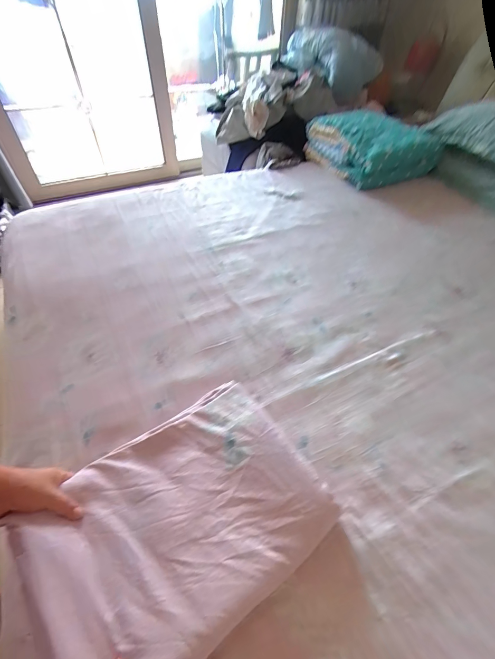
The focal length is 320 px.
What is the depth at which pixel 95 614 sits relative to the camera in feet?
1.265

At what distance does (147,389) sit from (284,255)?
59.3cm

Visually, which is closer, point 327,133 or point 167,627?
point 167,627

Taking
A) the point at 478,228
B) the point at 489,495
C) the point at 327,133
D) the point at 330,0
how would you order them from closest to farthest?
the point at 489,495 < the point at 478,228 < the point at 327,133 < the point at 330,0

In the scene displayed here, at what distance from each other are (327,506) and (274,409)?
0.692 ft

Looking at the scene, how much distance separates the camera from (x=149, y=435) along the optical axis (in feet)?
1.880

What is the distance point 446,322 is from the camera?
2.736 feet

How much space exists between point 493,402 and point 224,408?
1.873 feet

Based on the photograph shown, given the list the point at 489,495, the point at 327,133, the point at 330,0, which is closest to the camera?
the point at 489,495

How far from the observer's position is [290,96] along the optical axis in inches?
57.29

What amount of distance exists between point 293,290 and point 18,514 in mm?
744

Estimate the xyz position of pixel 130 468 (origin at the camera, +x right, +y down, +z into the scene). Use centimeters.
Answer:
(-19.3, 23.1, 52.3)

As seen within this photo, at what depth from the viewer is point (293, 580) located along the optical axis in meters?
0.480

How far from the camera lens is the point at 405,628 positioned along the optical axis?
454mm

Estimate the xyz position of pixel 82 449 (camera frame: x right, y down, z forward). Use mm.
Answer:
(-312, 227, 596)

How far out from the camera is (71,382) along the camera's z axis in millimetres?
699

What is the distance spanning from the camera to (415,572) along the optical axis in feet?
1.626

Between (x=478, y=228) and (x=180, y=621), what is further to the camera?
(x=478, y=228)

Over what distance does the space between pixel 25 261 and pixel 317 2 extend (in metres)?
1.901

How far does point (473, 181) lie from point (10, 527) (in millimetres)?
1640

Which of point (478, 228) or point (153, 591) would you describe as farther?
point (478, 228)

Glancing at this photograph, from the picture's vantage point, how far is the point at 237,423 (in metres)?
0.596

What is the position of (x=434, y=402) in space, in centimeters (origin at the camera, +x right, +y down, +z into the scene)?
(39.7, 15.5, 67.3)
